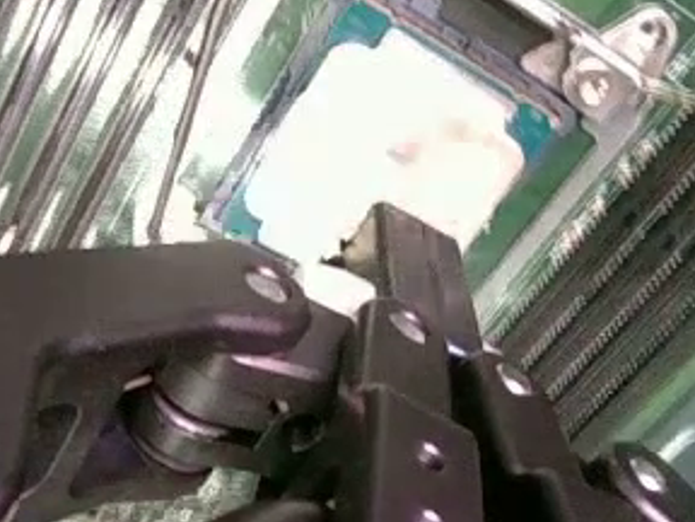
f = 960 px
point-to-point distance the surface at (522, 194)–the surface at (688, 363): 2.3 in
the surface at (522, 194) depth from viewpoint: 7.6 in
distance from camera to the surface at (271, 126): 7.2 in
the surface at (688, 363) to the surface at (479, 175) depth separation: 1.1 in
